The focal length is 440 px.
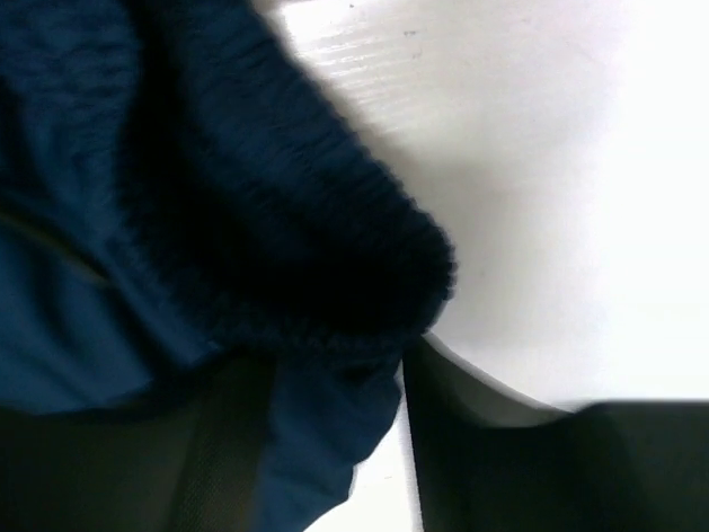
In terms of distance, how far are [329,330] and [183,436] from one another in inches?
2.15

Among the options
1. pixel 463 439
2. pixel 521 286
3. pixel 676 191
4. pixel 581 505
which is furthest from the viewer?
pixel 521 286

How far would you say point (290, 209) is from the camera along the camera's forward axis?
11.6cm

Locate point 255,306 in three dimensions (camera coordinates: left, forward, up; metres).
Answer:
(0.026, 0.116, -0.011)

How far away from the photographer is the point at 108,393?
6.55 inches

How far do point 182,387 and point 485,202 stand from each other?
0.312ft

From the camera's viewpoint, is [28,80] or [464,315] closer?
[28,80]

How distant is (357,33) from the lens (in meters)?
0.107

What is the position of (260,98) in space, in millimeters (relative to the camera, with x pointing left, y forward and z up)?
(22, 106, 40)

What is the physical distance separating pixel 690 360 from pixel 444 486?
0.139 m

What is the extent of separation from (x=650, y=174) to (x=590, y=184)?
0.016m

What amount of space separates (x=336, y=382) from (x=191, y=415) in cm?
8.7

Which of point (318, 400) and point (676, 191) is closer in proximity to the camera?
point (676, 191)

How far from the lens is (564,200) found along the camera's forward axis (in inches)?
5.03

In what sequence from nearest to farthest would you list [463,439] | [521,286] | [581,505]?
[581,505]
[463,439]
[521,286]

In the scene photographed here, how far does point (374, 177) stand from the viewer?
0.114 meters

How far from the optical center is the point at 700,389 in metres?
0.169

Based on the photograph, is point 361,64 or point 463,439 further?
point 361,64

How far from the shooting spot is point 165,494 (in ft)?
0.207

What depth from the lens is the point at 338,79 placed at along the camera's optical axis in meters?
0.114

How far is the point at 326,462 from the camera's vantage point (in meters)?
0.188

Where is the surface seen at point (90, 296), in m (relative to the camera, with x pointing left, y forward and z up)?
(0.087, 0.144, -0.010)

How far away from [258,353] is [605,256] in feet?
0.361
